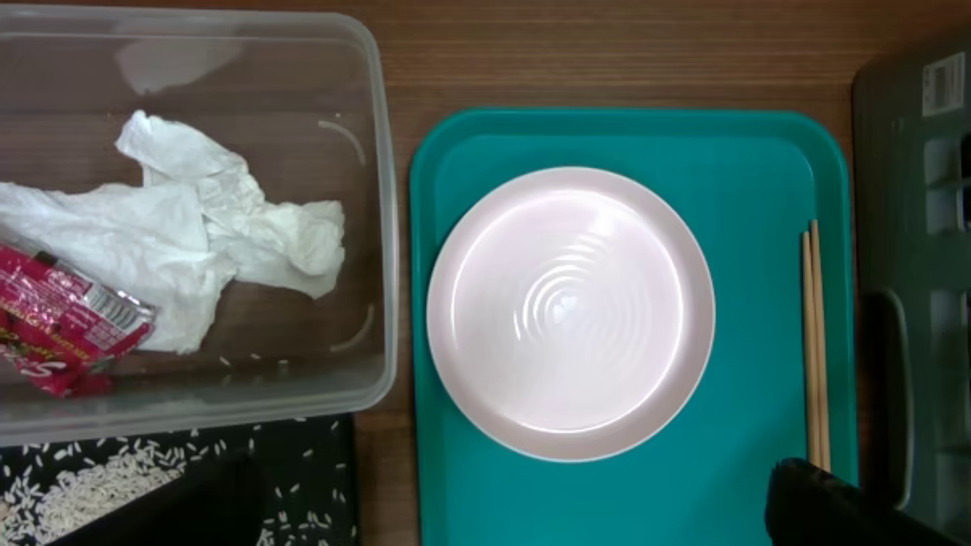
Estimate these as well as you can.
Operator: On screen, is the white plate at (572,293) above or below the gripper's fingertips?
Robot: Above.
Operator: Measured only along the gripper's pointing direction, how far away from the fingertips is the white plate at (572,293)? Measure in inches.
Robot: 9.5in.
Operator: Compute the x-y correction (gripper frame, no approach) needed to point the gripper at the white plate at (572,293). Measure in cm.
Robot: Right by 3.6cm, then down by 8.1cm.
